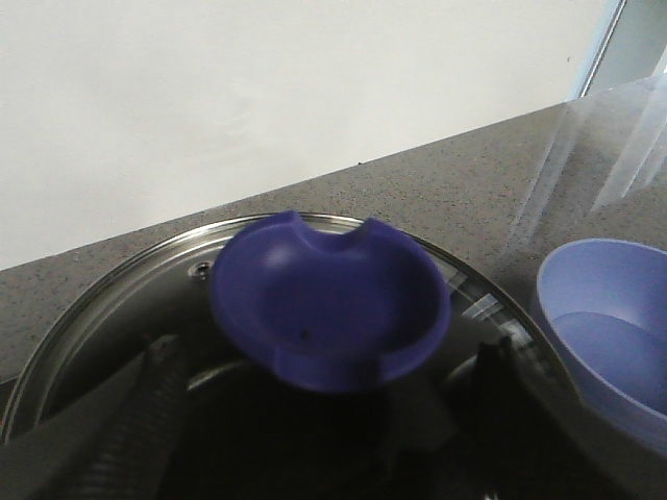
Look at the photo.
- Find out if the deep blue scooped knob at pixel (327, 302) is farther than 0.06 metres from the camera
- Yes
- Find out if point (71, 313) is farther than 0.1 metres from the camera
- Yes
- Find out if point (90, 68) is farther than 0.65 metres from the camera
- No
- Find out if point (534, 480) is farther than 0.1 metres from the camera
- No
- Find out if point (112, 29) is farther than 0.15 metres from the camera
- Yes
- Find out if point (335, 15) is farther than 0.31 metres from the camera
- Yes
